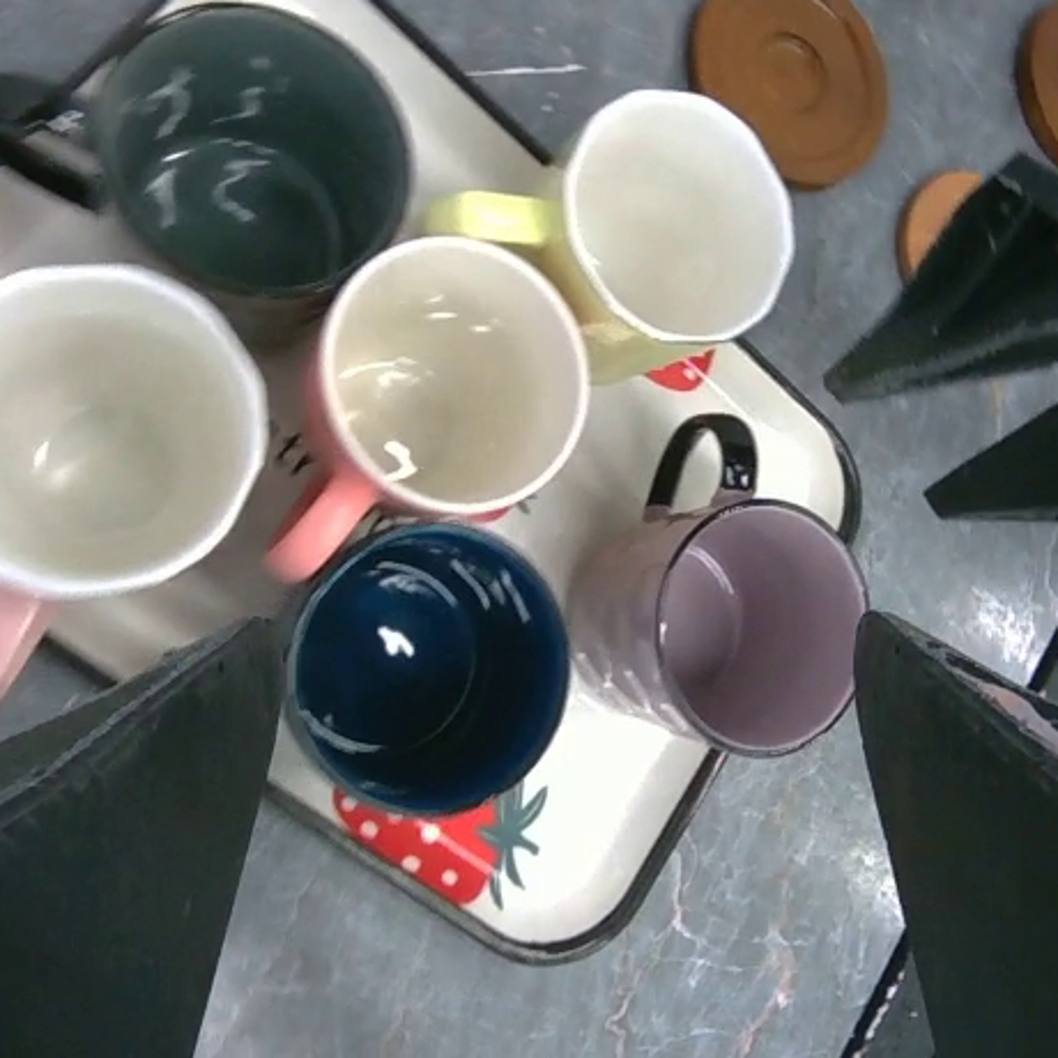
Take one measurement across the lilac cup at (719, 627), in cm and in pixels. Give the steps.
Real size ≈ 9.3 cm
Edges: (651, 721), (803, 511)
Size in the image = sqrt((803 - 651)^2 + (721 - 511)^2) = 259 px
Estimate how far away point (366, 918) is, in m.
0.37
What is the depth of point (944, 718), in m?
0.11
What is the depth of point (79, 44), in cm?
35.7
